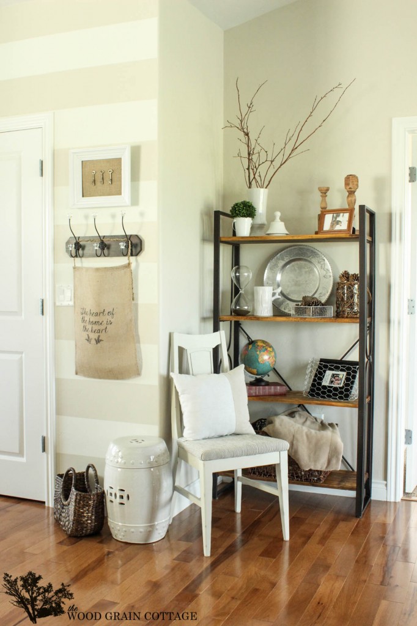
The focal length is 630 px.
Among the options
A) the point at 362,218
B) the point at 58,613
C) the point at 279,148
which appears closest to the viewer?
the point at 58,613

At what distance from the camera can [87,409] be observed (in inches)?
128

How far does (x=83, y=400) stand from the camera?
3246 mm

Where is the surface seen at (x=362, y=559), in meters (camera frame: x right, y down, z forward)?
(0.66, 1.06, 2.70)

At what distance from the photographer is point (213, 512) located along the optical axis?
3.28m

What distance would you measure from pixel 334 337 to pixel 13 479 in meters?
1.97

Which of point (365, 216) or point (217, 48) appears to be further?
point (217, 48)

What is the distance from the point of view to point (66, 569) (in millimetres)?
2568

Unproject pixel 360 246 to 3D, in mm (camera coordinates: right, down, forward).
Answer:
(762, -333, 3145)

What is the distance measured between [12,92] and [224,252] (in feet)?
4.87

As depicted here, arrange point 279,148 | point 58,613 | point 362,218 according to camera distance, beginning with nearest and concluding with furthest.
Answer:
1. point 58,613
2. point 362,218
3. point 279,148

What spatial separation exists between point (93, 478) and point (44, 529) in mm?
338

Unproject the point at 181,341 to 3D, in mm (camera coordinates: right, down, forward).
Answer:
(-136, 145, 3201)

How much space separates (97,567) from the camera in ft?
8.48

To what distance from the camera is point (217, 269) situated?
3471 millimetres

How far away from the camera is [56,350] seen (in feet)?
10.9

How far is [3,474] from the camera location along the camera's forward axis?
3486mm

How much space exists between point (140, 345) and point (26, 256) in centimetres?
83

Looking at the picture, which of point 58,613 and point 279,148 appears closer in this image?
point 58,613

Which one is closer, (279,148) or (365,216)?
(365,216)

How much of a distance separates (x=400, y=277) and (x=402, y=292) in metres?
0.08

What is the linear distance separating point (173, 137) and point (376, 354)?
1.62 meters

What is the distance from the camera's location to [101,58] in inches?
123
